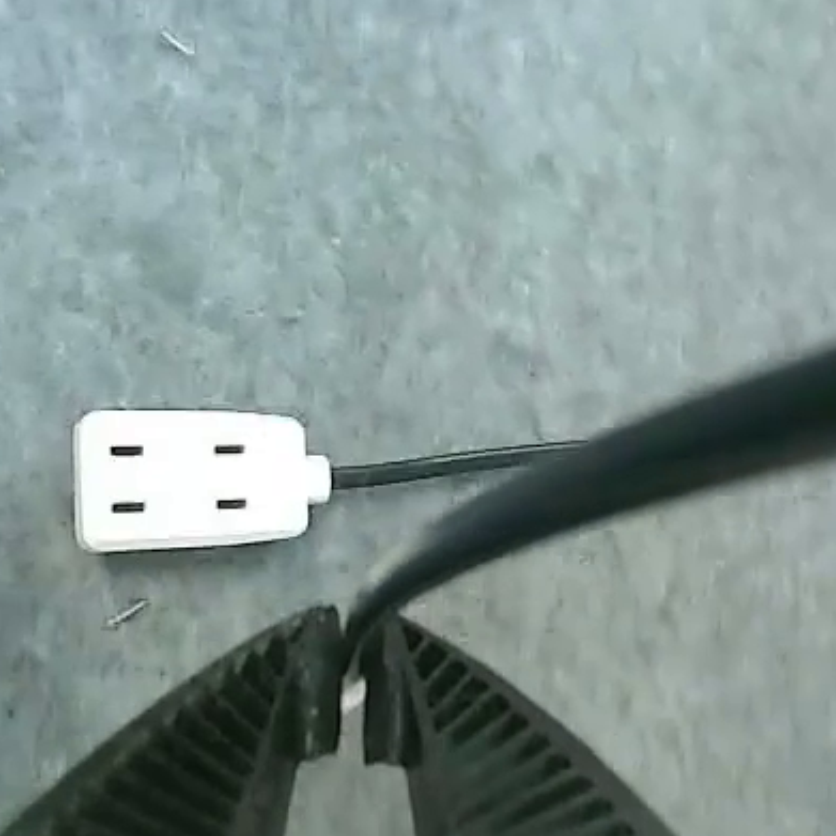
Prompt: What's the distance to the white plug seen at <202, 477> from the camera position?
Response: 21.1 cm

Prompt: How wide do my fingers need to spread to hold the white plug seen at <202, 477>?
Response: 3.0 cm

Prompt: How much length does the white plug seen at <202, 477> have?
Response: 5.7 cm

